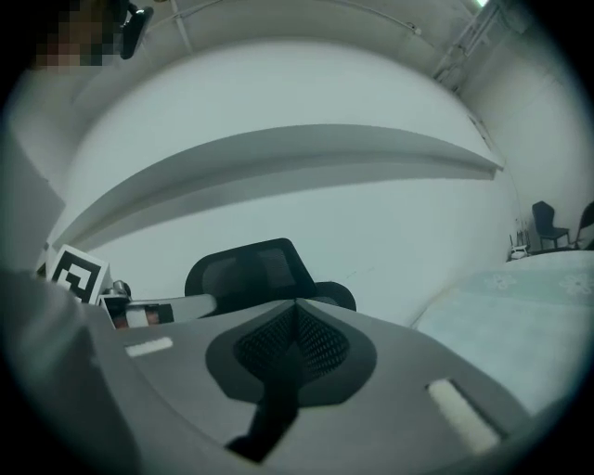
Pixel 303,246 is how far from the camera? 500 millimetres
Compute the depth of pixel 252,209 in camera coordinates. 510 millimetres
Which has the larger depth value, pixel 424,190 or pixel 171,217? Pixel 424,190
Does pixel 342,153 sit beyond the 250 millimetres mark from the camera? Yes
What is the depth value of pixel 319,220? 521 millimetres
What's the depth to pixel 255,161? 527 millimetres
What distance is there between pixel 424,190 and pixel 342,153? 508 millimetres
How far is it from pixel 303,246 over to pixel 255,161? 394 millimetres
